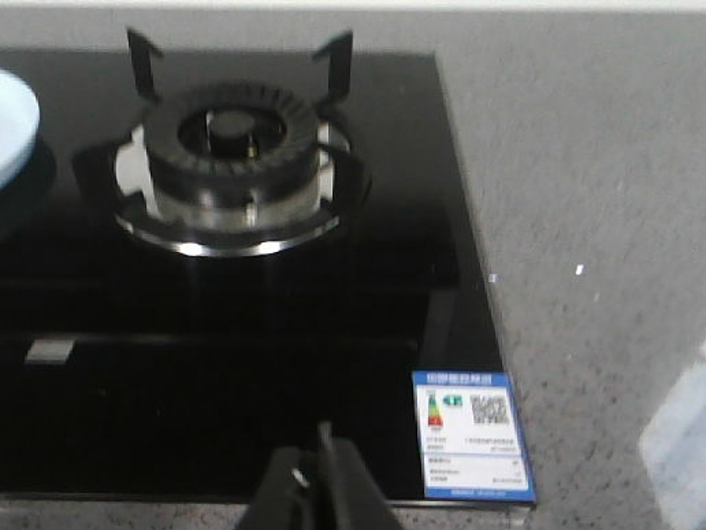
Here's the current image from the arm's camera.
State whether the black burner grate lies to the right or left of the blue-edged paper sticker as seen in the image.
Left.
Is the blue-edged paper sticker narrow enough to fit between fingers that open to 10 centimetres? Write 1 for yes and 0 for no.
1
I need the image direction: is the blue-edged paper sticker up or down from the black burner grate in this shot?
Down.
